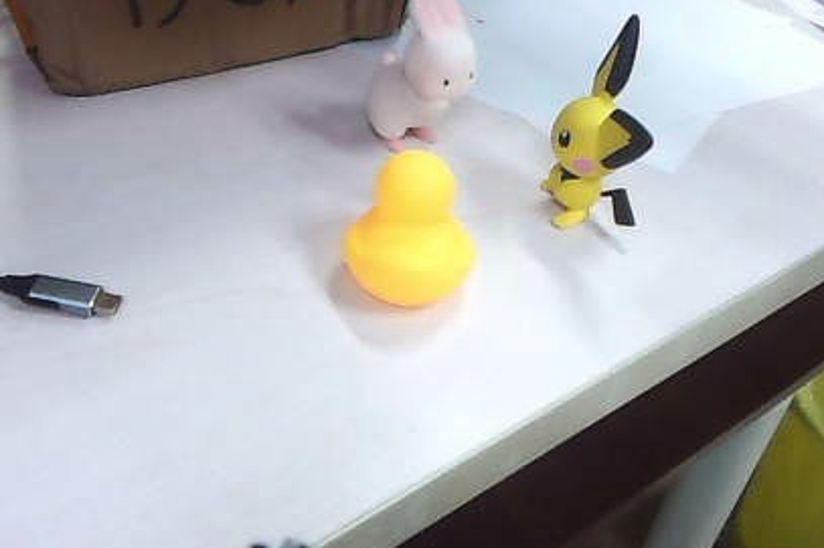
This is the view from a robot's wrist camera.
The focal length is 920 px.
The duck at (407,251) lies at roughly 11.7 in from the camera.
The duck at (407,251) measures 1.5 in across.
